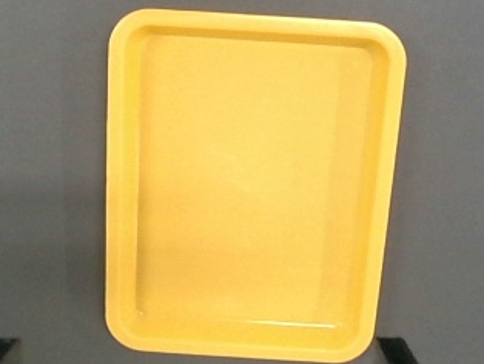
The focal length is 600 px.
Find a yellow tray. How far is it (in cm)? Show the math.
Position in the image: (255, 124)
Edges: (238, 355), (260, 16)
Apparent size = sqrt((260 - 238)**2 + (355 - 16)**2) = 340 px
Physical size ~ 32.9 cm
Distance = focal length * physical size / apparent size = 600 * 32.9 / 340 = 58.1 cm
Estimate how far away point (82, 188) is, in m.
0.59
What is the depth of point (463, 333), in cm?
60.9
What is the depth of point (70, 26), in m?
0.56
